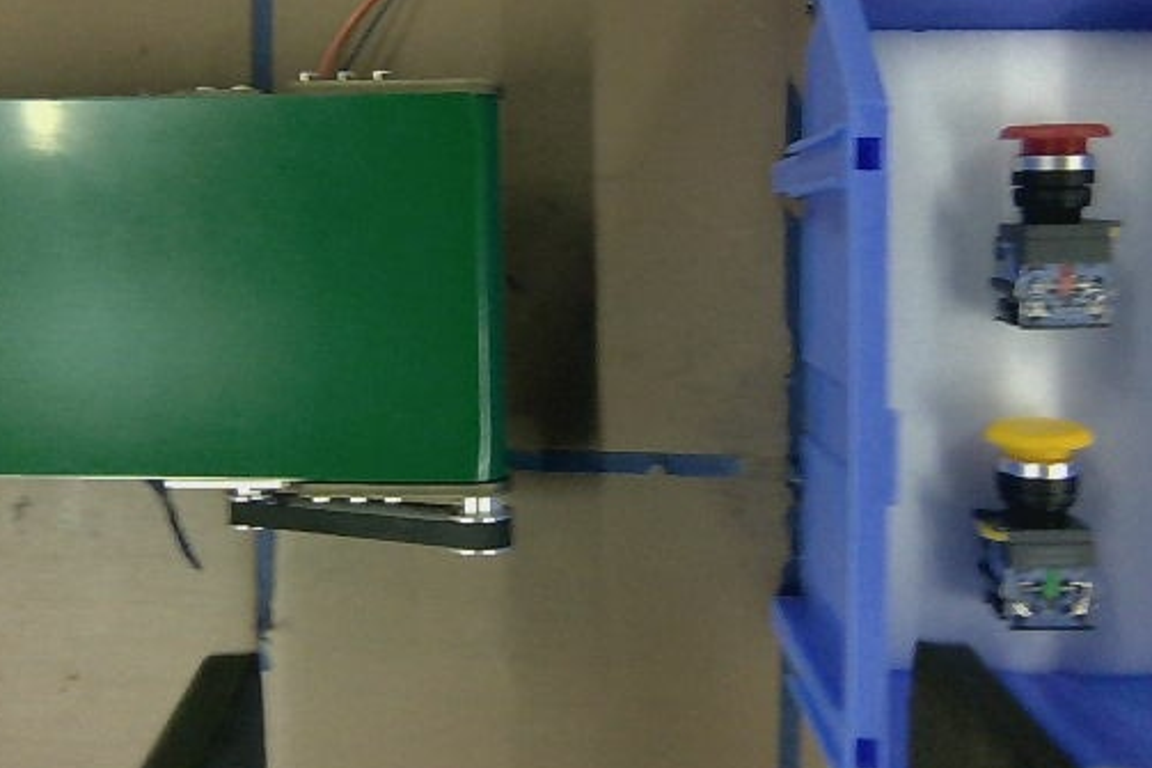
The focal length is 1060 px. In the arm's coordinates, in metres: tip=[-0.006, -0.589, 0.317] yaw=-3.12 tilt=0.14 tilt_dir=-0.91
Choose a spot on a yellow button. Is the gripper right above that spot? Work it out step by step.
Yellow button: at (1029, 439)
Spot straight below the gripper: (591, 434)
Error right in the picture ≈ 0.169 m
Error up in the picture ≈ 0.002 m
Picture right, in the arm's axes = (cos(yaw), sin(yaw)) = (cos(-3.12), sin(-3.12)) = (-1.000, -0.022)
Picture up, in the arm's axes = (-sin(yaw), cos(yaw)) = (0.022, -1.000)
Move = error right · picture right + error up · picture up = 0.169 · (-1.000, -0.022) + 0.002 · (0.022, -1.000) = (-0.169, -0.006) m
Target = tip + move = (-0.006, -0.589) + (-0.169, -0.006) = (-0.175, -0.595) m
Length of the move = √((-0.169)² + (-0.006)²) = 0.169 m
Lined up (within 0.02 m)? 0.169 ≥ 0.02, so no
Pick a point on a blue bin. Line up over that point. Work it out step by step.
Blue bin: at (979, 14)
Spot straight below the gripper: (591, 434)
Error right in the picture ≈ 0.160 m
Error up in the picture ≈ 0.172 m
Picture right, in the arm's axes = (cos(yaw), sin(yaw)) = (cos(-3.12), sin(-3.12)) = (-1.000, -0.022)
Picture up, in the arm's axes = (-sin(yaw), cos(yaw)) = (0.022, -1.000)
Move = error right · picture right + error up · picture up = 0.160 · (-1.000, -0.022) + 0.172 · (0.022, -1.000) = (-0.156, -0.176) m
Target = tip + move = (-0.006, -0.589) + (-0.156, -0.176) = (-0.162, -0.765) m
Length of the move = √((-0.156)² + (-0.176)²) = 0.235 m
Lined up already (within 0.02 m)? 0.235 ≥ 0.02, so no
